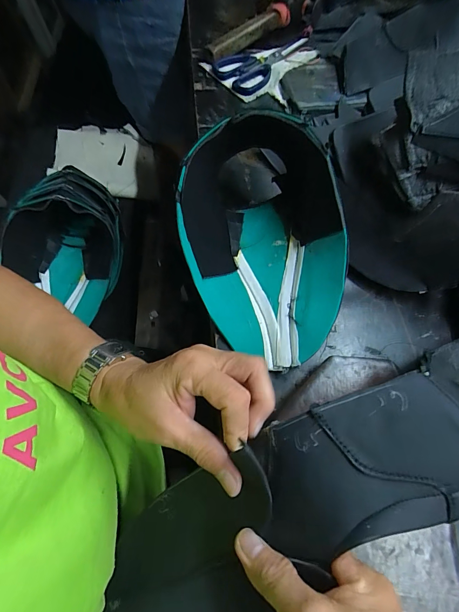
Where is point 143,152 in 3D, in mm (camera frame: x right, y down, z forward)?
(-197, -351, 723)

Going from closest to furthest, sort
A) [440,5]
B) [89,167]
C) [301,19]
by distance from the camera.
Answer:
[440,5], [301,19], [89,167]

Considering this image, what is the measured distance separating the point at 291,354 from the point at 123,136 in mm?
683

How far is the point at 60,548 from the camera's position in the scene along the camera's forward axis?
0.659 ft

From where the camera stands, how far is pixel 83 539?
219mm

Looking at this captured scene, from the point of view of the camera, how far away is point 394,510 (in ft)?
0.593

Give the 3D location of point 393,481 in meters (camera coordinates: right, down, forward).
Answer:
(0.096, 0.102, 0.185)

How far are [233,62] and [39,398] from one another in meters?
0.548

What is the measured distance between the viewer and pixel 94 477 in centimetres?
24.9

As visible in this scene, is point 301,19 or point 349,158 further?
point 301,19

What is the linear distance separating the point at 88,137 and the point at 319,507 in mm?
835

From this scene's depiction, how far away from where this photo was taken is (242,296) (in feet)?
1.134

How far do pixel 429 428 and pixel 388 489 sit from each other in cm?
4.3

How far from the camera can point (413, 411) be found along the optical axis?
7.58 inches

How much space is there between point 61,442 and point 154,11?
0.724m

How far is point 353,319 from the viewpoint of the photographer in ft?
1.156

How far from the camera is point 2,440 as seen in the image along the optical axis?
0.179m

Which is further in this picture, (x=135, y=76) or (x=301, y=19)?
(x=135, y=76)

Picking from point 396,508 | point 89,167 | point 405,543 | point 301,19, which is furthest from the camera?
point 89,167

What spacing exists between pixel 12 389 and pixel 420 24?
1.989 ft

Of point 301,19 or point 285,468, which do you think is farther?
point 301,19

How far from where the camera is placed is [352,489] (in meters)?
0.186

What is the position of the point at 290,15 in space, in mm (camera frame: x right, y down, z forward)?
(97, -459, 499)
